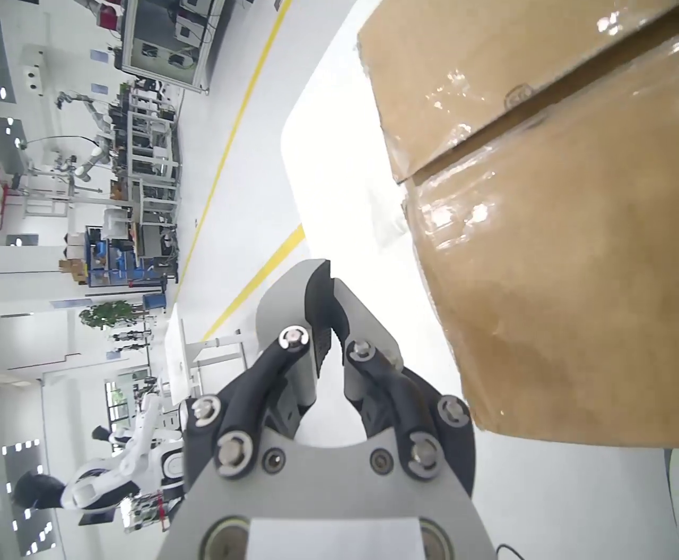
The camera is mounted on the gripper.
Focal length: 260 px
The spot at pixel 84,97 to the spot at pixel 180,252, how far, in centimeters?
It comes to 270.9 centimeters.
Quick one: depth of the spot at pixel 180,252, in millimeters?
Approximately 4437 millimeters.
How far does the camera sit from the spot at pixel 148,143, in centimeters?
Maybe 407.2 centimeters.
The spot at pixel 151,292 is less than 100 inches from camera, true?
Nope.
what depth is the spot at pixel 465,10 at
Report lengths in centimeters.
That's 10.4 centimeters.
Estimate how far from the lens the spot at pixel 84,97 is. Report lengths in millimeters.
It's about 3468 millimeters away.
